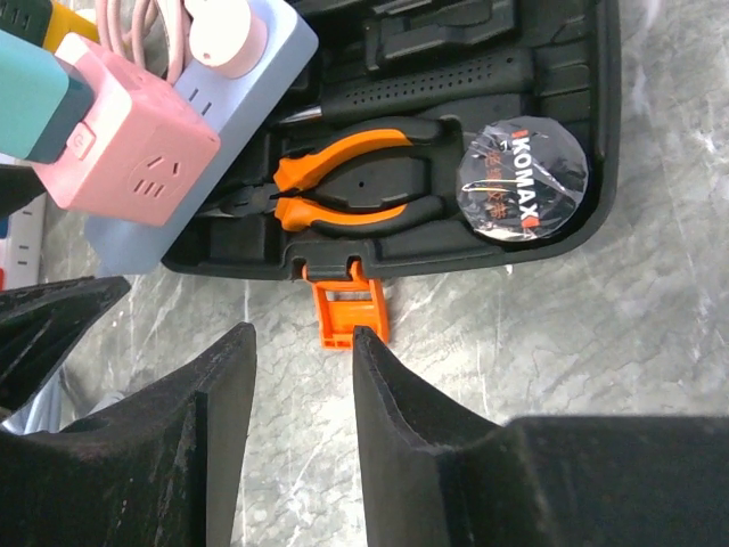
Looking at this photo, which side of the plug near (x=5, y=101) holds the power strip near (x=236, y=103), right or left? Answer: right
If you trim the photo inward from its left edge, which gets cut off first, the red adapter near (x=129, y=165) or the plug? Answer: the plug
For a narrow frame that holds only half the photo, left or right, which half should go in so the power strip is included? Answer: left
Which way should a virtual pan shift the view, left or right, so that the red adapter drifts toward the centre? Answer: left
